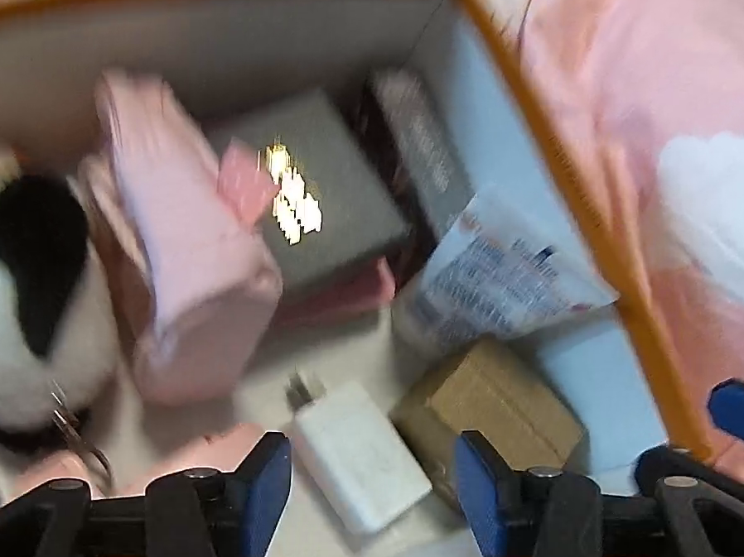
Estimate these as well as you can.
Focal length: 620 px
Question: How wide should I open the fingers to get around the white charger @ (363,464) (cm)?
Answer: about 3.7 cm

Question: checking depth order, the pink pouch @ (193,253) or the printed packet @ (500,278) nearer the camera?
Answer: the pink pouch

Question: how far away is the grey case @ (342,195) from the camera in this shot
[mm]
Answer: about 240 mm

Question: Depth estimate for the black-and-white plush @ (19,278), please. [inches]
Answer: about 6.3 in

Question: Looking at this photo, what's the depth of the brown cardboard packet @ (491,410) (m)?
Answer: about 0.231 m

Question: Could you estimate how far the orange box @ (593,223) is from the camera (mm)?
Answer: about 216 mm

